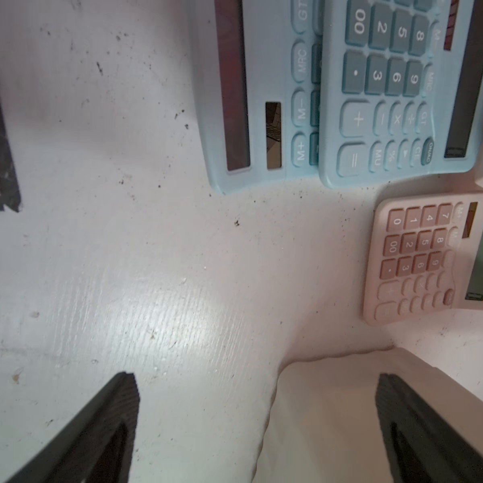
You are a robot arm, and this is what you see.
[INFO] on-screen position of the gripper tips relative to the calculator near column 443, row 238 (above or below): below
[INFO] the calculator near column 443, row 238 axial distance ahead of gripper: 15.8 cm
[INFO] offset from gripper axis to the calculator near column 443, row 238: right by 15.7 cm, down by 2.5 cm
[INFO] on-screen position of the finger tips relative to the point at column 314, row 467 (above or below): above
